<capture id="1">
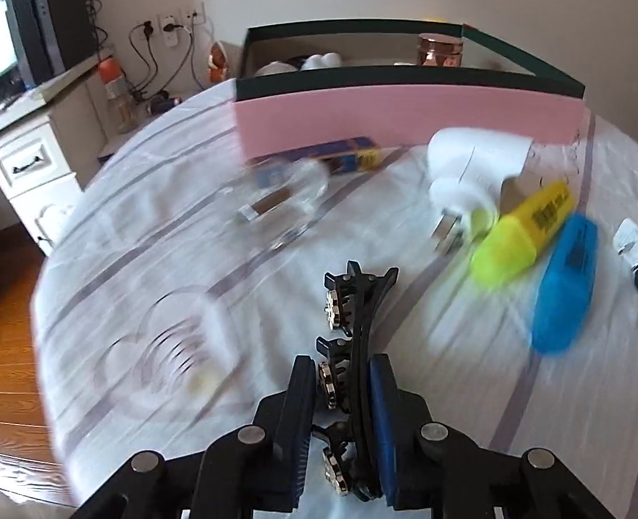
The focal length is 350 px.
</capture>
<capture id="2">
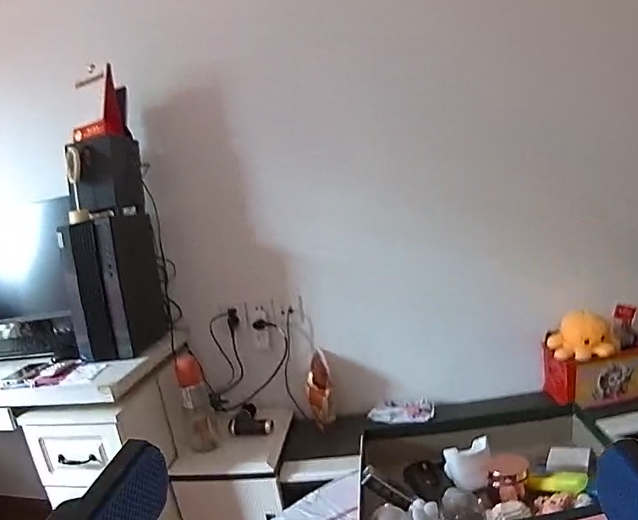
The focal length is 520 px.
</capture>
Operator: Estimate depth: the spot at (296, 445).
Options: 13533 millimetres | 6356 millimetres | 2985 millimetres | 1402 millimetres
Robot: 1402 millimetres
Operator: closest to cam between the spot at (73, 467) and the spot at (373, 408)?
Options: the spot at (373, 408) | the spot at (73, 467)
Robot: the spot at (73, 467)
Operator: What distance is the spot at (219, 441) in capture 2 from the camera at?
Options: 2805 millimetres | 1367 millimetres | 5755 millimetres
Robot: 1367 millimetres
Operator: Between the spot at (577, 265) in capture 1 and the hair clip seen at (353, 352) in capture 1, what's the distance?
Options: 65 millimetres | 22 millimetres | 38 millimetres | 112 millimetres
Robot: 112 millimetres
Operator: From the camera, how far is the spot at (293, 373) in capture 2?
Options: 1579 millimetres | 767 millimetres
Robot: 1579 millimetres
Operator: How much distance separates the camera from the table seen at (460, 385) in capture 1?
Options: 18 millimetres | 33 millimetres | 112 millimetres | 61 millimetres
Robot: 112 millimetres
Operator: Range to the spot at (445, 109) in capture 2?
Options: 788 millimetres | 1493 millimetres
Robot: 1493 millimetres
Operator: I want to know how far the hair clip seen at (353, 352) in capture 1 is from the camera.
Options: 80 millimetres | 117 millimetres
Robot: 117 millimetres
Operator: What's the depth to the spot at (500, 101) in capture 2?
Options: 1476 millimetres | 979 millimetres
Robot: 1476 millimetres
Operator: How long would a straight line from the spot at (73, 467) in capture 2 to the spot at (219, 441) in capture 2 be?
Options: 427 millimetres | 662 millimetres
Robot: 427 millimetres
